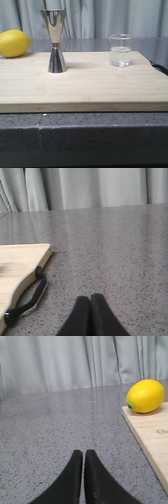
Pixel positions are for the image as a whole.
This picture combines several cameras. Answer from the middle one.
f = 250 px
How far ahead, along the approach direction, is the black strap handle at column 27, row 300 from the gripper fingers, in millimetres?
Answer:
160 millimetres
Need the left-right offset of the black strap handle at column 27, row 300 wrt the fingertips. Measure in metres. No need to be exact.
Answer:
0.08 metres left
